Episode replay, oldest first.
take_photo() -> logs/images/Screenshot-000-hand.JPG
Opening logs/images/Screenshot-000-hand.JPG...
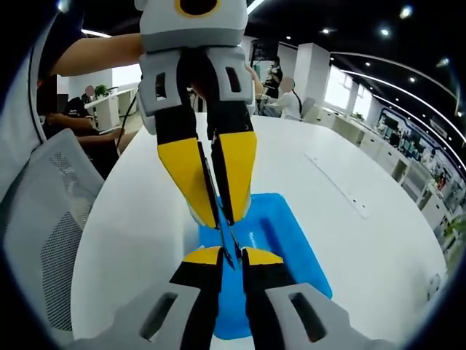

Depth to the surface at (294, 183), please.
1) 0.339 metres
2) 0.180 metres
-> 1
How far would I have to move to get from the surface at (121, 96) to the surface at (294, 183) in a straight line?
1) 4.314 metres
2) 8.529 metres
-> 1
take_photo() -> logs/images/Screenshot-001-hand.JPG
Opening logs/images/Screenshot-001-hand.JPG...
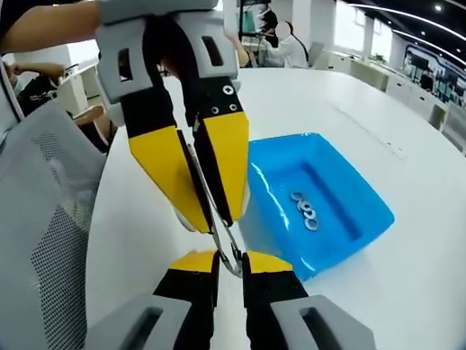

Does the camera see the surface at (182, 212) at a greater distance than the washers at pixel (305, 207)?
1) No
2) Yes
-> 1
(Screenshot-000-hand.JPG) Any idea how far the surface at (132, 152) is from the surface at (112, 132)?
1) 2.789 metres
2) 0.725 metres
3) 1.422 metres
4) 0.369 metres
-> 2
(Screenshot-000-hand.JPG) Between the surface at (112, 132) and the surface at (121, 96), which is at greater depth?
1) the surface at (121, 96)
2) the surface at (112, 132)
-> 1
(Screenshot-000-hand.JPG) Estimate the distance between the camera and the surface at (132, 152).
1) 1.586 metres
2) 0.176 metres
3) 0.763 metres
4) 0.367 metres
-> 4
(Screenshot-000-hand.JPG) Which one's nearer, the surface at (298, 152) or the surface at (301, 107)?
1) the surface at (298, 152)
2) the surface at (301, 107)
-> 1
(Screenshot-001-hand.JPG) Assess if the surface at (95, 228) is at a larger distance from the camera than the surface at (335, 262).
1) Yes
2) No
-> 1
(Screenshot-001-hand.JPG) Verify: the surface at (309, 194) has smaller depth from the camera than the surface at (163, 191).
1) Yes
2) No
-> 2
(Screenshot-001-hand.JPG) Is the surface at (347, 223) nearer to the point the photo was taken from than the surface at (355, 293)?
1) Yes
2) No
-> 2
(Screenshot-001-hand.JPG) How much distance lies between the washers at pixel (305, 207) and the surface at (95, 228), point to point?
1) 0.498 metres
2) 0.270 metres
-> 2
